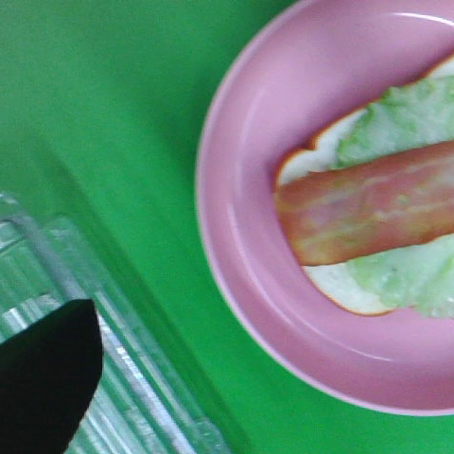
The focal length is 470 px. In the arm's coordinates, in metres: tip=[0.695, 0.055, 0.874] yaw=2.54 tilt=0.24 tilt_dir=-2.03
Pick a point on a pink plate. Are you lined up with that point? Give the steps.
Pink plate: at (328, 56)
Spot straight below the gripper: (291, 240)
Offset right in the image ≈ 0.017 m
Offset up in the image ≈ 0.092 m
Image right, in the arm's axes = (cos(yaw), sin(yaw)) = (cos(2.54), sin(2.54)) = (-0.824, 0.566)
Image up, in the arm's axes = (-sin(yaw), cos(yaw)) = (-0.566, -0.824)
Move = offset right × image right + offset up × image up = 0.017 × (-0.824, 0.566) + 0.092 × (-0.566, -0.824) = (-0.066, -0.066) m
New position = tip + move = (0.695, 0.055) + (-0.066, -0.066) = (0.629, -0.011) m
Distance to move = √((-0.066)² + (-0.066)²) = 0.093 m
Lined up (within 0.02 m)? 0.093 ≥ 0.02, so no
